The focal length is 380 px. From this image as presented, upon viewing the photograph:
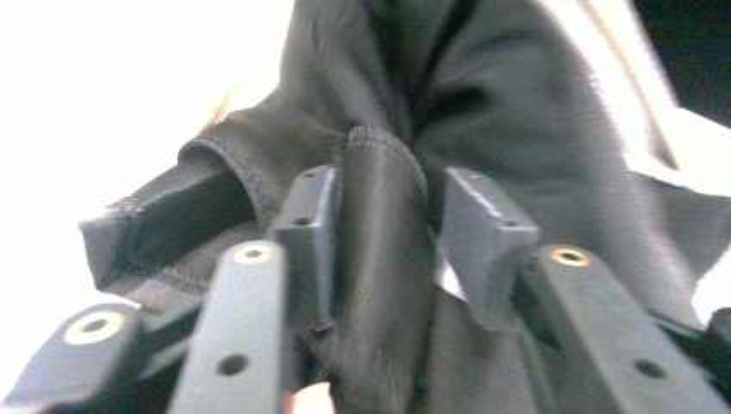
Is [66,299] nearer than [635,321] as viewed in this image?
No

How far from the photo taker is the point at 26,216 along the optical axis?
0.717ft

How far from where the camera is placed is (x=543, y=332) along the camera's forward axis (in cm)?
7.0

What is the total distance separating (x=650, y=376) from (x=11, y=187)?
0.316 meters

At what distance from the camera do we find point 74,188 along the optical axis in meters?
0.235

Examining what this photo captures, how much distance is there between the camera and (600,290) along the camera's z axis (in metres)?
0.067

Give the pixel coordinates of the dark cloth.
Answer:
(380, 225)

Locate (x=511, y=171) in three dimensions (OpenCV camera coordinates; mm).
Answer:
(62, -15, 160)

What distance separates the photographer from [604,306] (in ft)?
0.207

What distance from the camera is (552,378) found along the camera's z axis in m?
0.064

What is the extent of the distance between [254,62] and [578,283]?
32.9 centimetres

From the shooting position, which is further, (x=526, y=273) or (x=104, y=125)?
(x=104, y=125)

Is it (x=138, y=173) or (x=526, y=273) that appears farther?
(x=138, y=173)

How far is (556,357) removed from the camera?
0.210 ft

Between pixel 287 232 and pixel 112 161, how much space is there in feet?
0.759

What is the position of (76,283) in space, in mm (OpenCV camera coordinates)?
(-155, 41, 199)

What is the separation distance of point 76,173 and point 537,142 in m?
0.274

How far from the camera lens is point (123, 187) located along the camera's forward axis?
0.239 m
